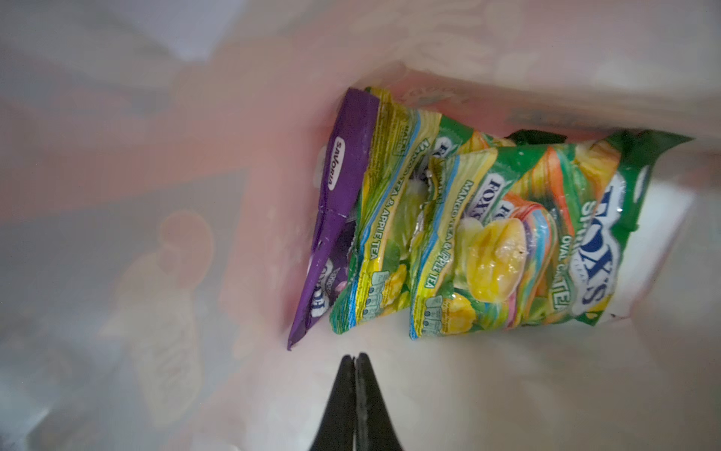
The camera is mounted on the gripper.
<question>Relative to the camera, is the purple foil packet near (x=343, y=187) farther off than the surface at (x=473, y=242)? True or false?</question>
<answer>false</answer>
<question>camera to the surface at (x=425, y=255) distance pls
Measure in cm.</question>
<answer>14.8 cm</answer>
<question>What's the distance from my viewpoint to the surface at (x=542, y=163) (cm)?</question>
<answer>14.1 cm</answer>
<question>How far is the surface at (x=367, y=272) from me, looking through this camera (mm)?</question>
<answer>141 mm</answer>
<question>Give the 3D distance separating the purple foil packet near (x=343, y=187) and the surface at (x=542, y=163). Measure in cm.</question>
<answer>11.3 cm</answer>
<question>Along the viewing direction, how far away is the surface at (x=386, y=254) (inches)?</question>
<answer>5.6 in</answer>
